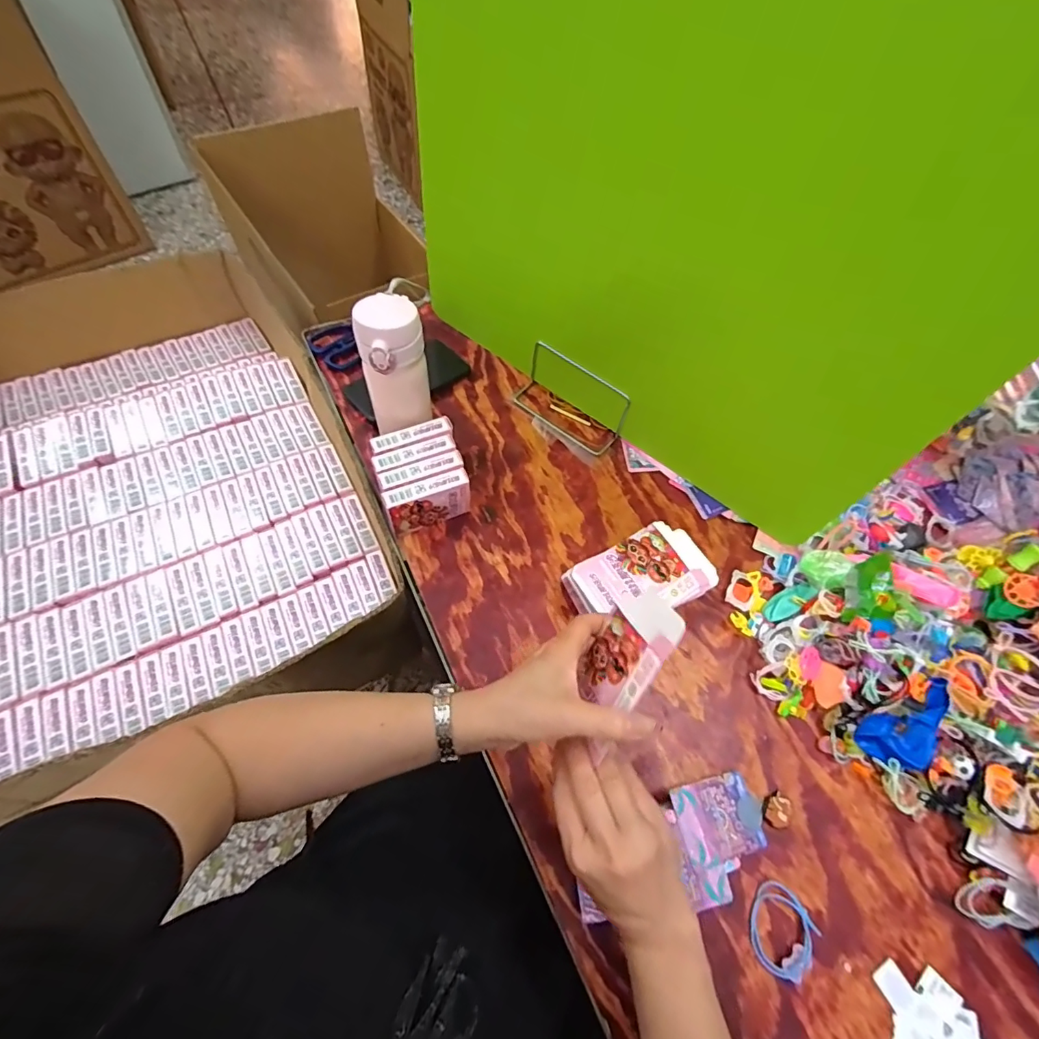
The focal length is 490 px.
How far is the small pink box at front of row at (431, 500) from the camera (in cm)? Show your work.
Endpoints: (387, 515), (469, 488)
Actual size ≈ 9.8 cm
Apparent size = √((469 - 387)² + (515 - 488)²) = 86 px
Distance = focal length × actual size / apparent size = 490 × 9.8 / 86 = 55.8 cm
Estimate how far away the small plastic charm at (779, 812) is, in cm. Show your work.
Endpoints: (777, 789), (777, 829)
Actual size ≈ 3.7 cm
Apparent size = 829 - 789 = 40 px
Distance = focal length × actual size / apparent size = 490 × 3.7 / 40 = 45.3 cm
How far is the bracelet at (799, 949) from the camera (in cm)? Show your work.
Endpoints: (783, 885), (783, 981)
Actual size ≈ 8.1 cm
Apparent size = 981 - 885 = 96 px
Distance = focal length × actual size / apparent size = 490 × 8.1 / 96 = 41.3 cm
